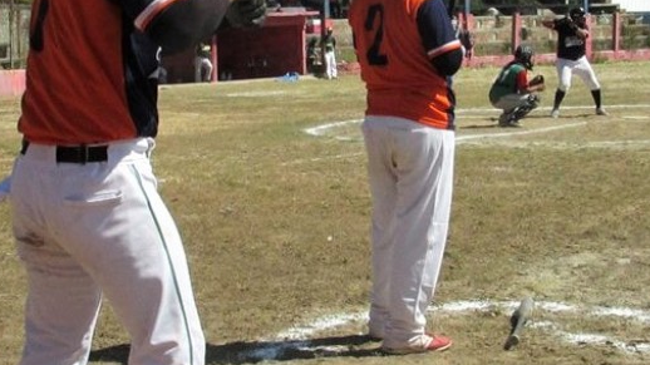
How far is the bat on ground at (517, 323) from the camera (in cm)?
585.4
